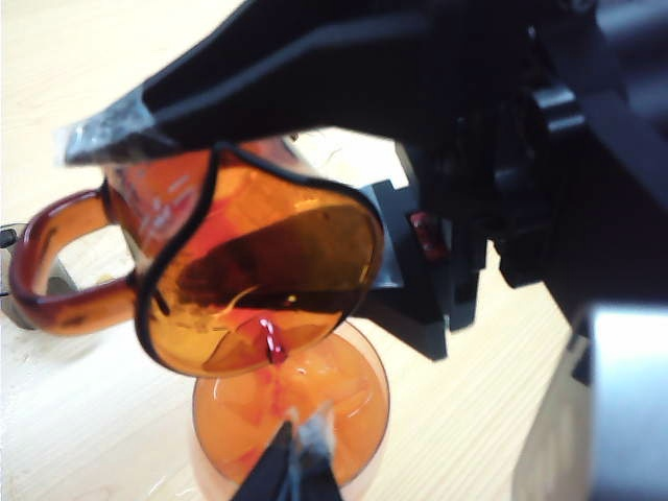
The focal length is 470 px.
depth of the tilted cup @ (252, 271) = 11 centimeters
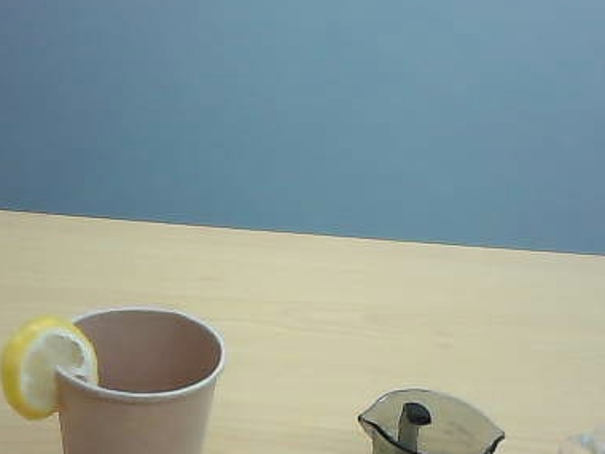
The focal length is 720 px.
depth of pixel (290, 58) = 173 centimeters
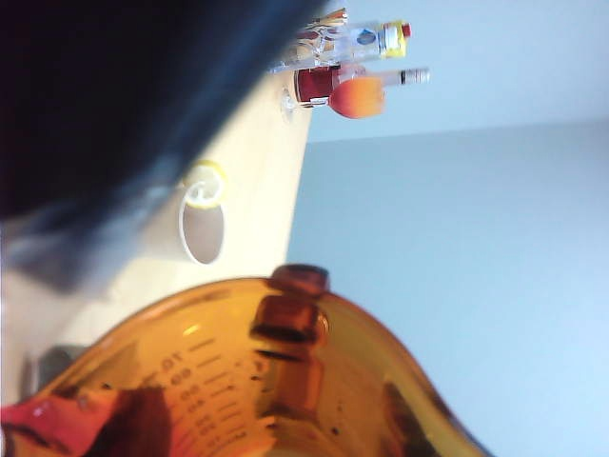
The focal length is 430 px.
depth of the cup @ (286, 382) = 9 centimeters
